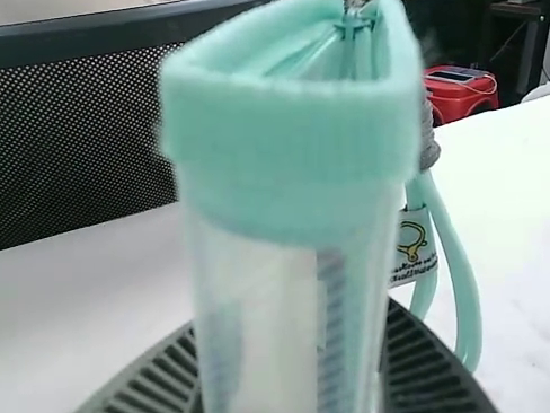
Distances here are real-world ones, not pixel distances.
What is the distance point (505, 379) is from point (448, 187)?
226 millimetres

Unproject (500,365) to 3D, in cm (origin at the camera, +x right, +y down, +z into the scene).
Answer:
(12.4, 8.7, 28.1)

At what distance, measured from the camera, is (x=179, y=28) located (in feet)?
1.240

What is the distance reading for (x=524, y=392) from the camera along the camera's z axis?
0.264 meters

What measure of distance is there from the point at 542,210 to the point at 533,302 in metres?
0.122

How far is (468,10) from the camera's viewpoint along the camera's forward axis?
82.79 inches

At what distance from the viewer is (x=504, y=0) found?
6.325 ft

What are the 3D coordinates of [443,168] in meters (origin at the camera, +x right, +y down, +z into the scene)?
(0.165, -0.037, 0.501)

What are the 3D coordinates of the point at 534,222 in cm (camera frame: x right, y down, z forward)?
(20.4, 1.3, 40.2)

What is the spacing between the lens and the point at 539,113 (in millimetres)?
610

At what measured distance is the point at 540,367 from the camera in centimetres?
27.7

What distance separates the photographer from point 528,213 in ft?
1.360

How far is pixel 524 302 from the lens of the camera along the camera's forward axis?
32.3 cm

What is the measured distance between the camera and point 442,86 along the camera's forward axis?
178.4 cm
